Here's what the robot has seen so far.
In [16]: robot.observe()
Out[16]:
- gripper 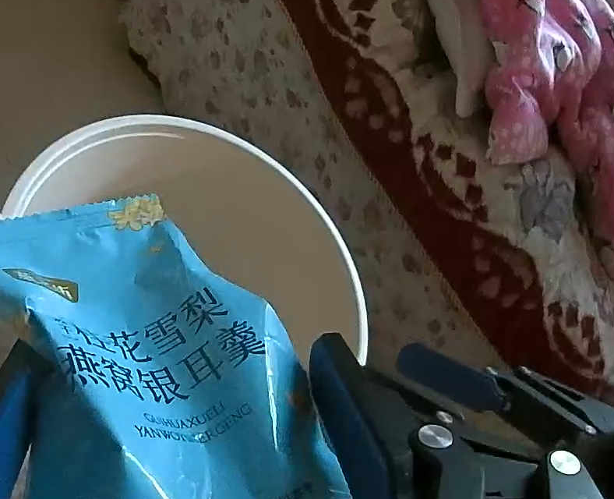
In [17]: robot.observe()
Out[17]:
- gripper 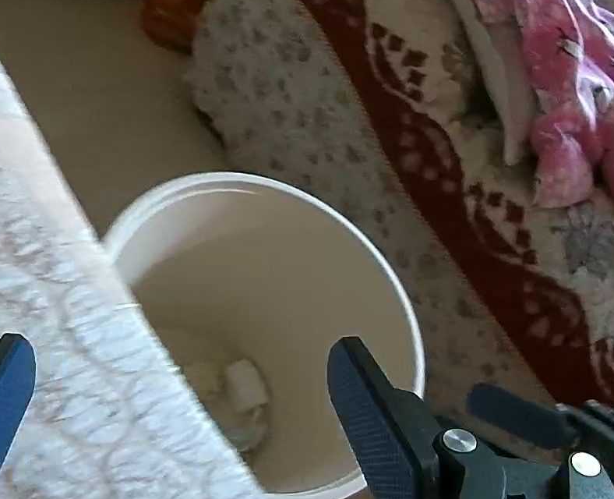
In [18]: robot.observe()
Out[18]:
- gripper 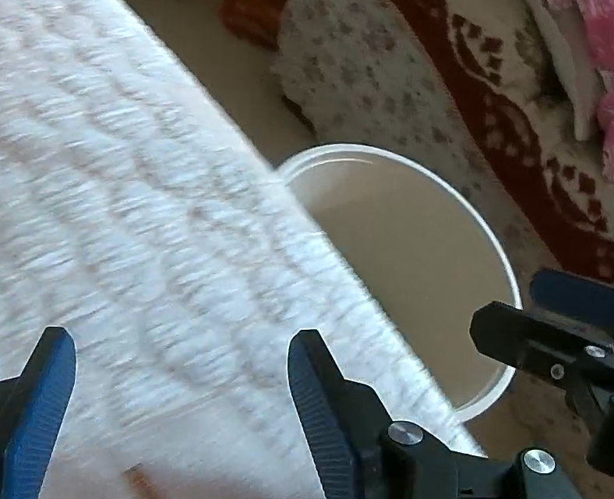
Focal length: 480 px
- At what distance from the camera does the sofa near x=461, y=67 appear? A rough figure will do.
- 0.65 m
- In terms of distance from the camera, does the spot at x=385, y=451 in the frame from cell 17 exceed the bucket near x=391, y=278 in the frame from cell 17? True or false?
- False
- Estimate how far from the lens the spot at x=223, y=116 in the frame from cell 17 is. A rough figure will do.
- 0.91 m
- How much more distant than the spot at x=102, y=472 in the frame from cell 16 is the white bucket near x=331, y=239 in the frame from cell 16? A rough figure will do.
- 0.31 m
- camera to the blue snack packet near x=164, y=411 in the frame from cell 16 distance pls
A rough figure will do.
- 0.09 m
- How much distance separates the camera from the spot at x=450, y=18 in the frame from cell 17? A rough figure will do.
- 0.61 m
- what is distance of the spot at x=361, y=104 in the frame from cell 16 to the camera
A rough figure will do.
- 0.56 m
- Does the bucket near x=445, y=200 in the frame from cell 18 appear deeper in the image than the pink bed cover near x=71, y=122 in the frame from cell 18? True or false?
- True
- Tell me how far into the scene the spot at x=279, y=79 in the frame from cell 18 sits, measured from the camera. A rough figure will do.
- 1.04 m
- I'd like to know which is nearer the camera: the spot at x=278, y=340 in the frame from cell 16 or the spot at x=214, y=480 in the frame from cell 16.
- The spot at x=214, y=480 in the frame from cell 16
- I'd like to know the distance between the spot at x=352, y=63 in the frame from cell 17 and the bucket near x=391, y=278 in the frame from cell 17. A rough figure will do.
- 0.36 m
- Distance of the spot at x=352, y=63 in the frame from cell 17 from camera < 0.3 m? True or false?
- False
